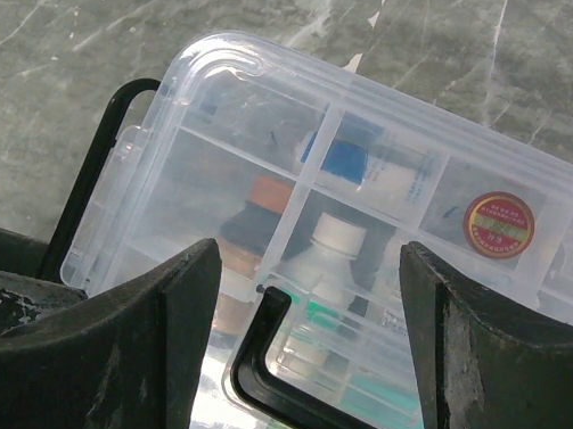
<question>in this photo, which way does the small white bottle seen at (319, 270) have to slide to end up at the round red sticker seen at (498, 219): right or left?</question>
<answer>Right</answer>
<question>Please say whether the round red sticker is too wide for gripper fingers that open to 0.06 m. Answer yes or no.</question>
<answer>No</answer>
